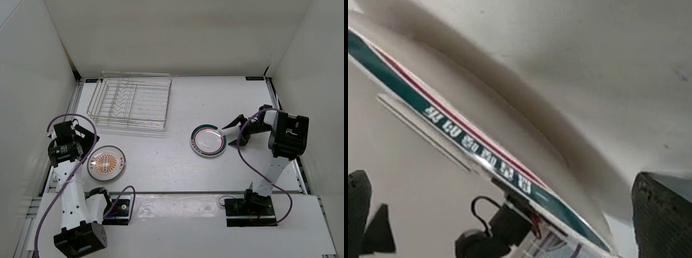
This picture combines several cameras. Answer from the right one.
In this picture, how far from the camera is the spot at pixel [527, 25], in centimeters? 10.5 centimeters
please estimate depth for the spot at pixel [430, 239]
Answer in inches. 42.7 inches
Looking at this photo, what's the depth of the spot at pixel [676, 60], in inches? 2.9 inches
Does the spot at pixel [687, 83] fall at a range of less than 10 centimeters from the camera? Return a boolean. true
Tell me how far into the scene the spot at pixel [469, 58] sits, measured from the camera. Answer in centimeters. 17.1 centimeters
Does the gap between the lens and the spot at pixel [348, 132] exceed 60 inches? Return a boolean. false
